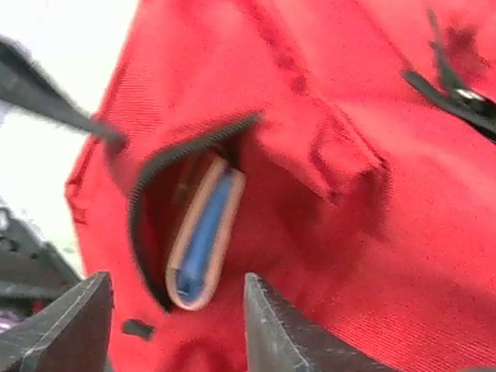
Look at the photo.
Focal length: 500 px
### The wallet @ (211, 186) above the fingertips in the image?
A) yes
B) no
A

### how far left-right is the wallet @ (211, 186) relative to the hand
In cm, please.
right: 1.3 centimetres

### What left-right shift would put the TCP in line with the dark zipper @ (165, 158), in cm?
left: 0.9 centimetres

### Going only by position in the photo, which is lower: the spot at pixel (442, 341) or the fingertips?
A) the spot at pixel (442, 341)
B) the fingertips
A

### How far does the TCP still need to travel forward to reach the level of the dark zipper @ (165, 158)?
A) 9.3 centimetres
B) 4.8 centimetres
A

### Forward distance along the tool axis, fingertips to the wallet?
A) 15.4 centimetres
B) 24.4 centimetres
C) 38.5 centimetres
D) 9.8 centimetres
D

